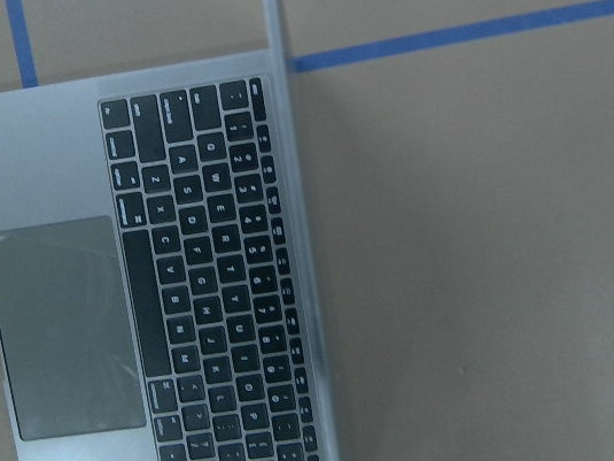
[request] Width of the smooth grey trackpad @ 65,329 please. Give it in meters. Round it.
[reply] roughly 0.08 meters
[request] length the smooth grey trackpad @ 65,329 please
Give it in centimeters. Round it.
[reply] roughly 14 centimeters
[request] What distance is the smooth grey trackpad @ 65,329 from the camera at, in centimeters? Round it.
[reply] roughly 34 centimeters
